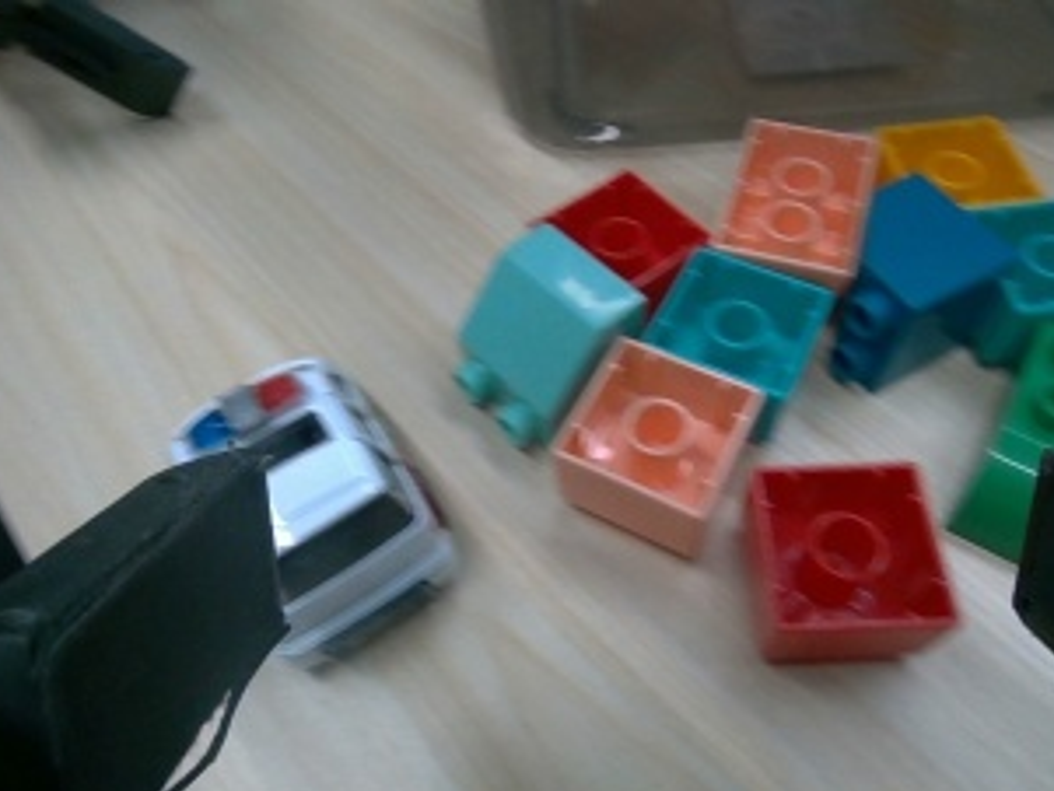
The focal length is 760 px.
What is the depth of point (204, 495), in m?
0.07
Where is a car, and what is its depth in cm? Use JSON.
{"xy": [334, 509], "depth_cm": 12.8}
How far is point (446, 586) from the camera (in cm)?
15.9
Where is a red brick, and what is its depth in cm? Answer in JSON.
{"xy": [852, 561], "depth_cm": 14.3}
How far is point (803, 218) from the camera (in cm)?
18.3
